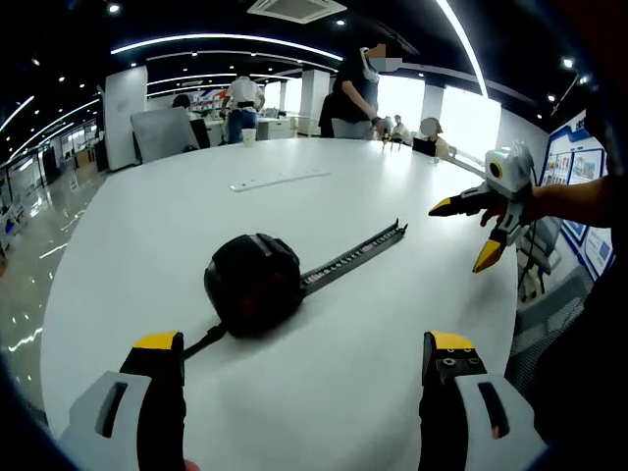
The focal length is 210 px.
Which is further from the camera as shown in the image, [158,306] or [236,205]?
[236,205]

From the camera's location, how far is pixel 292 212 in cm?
38.8

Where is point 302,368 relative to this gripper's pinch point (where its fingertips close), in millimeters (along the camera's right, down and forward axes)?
(-10, 61, 45)

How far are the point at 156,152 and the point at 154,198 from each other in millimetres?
681

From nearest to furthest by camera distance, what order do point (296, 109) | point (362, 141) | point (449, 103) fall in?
point (362, 141) < point (449, 103) < point (296, 109)

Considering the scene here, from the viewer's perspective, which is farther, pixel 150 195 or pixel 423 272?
pixel 150 195

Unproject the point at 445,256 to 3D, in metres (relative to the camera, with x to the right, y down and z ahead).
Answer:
(0.247, 0.035, 0.313)

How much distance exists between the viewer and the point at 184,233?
0.307 meters

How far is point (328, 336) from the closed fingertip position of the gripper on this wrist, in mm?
87

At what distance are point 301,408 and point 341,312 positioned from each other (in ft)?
0.374

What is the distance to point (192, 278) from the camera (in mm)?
232

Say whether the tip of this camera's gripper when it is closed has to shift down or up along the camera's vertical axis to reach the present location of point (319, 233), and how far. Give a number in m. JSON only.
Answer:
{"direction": "up", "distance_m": 0.066}

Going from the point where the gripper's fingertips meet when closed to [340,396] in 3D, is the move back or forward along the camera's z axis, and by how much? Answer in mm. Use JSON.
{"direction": "forward", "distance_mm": 23}

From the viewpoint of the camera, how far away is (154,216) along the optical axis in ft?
1.129

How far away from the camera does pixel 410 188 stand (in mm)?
598

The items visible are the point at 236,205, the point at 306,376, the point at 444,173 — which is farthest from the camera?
the point at 444,173

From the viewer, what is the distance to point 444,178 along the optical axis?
0.857 m

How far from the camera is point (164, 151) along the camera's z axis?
85.8 centimetres

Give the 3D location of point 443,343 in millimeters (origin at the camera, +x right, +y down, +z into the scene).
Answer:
(71, 57, 82)

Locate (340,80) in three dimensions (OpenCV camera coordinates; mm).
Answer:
(224, -1145, 1184)

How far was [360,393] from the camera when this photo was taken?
14.0 cm

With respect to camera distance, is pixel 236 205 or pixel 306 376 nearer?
pixel 306 376

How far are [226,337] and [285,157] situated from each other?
69.2cm

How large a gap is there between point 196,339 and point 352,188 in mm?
483

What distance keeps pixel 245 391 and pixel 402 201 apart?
1.709 feet

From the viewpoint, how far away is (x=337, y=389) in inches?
5.71

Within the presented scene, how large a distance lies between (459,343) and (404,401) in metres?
0.110
